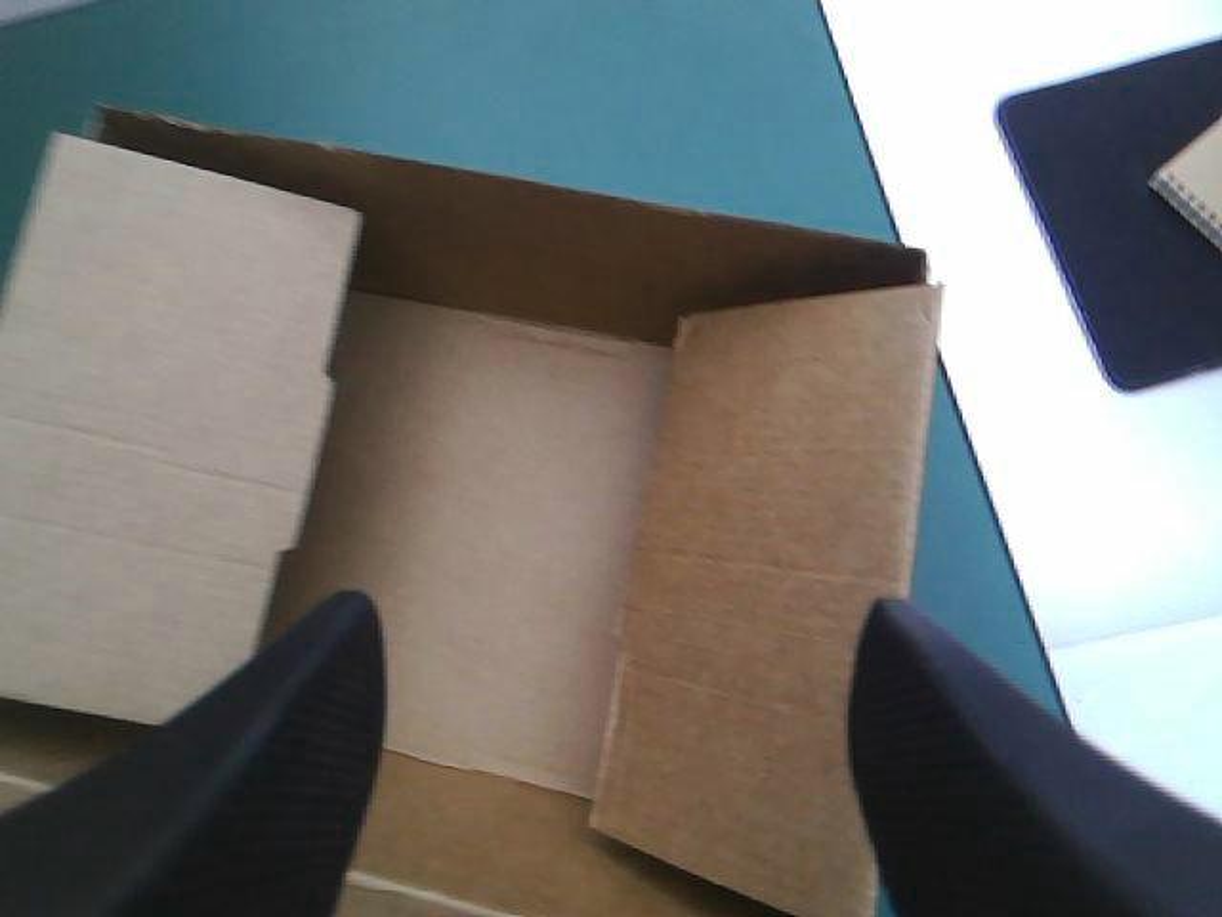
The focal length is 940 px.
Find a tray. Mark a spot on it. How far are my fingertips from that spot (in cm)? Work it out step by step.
Where the fingertips would meet: pixel (619, 662), depth ≈ 12.2 cm
Tray: pixel (1116, 226), depth ≈ 44.2 cm
Ahead = object depth - fingertip depth = 44.2 - 12.2 = 32.0 cm
Right of the fingertips ≈ 23.4 cm
Down from the fingertips ≈ -11.9 cm
Total distance = sqrt(ahead^2 + right^2 + down^2) = sqrt(32.0^2 + 23.4^2 + (-11.9)^2) = 41.4 cm
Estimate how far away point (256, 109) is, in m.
0.436
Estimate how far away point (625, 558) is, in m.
0.366
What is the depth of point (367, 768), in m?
0.115
